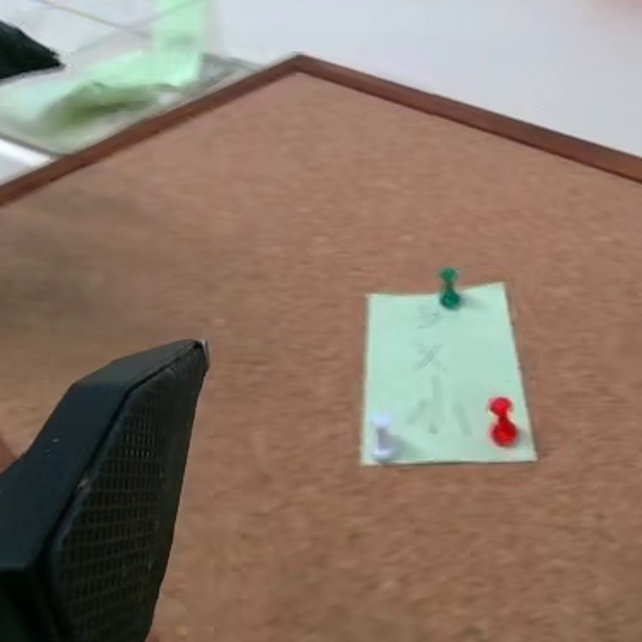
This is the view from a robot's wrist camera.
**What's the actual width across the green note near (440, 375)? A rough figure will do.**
5 cm.

